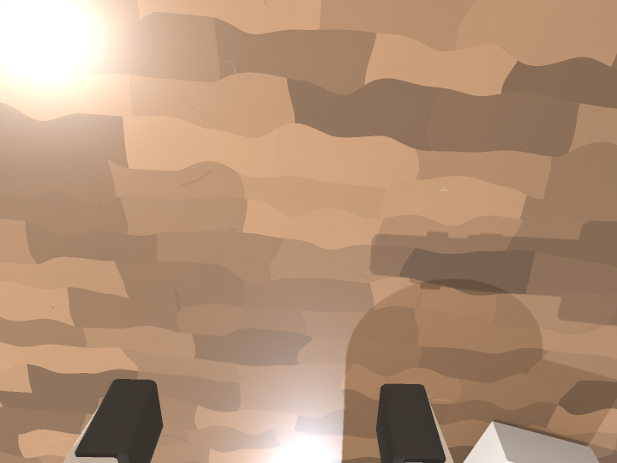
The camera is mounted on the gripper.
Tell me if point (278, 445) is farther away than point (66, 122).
yes
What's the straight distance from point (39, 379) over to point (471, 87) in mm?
210
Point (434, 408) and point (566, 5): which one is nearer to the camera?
point (566, 5)
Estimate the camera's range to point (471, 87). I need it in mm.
143
